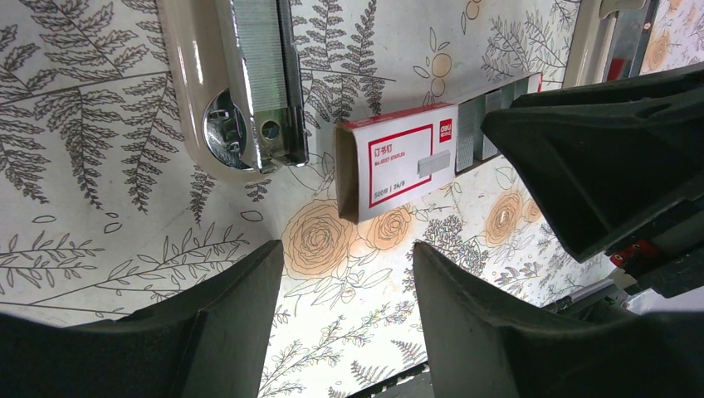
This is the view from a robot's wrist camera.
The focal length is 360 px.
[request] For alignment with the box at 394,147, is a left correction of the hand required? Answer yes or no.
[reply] No
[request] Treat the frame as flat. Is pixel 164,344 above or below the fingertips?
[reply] Below
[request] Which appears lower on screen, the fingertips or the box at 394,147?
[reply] The fingertips
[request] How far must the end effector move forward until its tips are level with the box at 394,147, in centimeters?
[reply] About 2.9 centimeters
